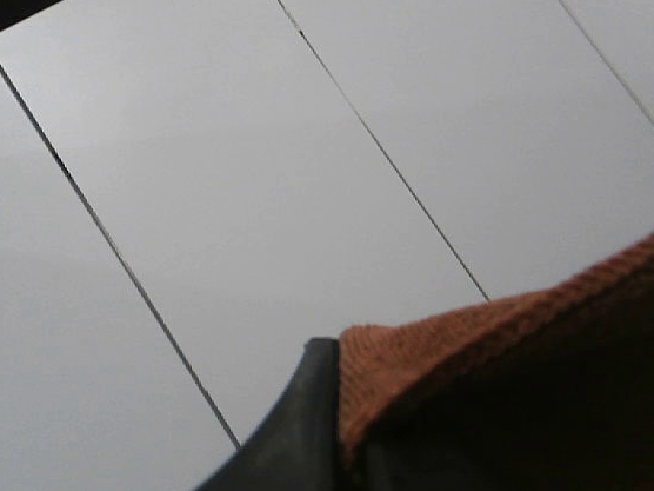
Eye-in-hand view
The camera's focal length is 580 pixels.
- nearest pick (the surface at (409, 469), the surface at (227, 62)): surface at (409, 469)
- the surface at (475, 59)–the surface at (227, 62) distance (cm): 36.6
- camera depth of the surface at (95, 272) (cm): 72.5
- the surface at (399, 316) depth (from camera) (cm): 77.0
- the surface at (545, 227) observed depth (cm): 82.4
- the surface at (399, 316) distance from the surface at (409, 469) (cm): 70.5
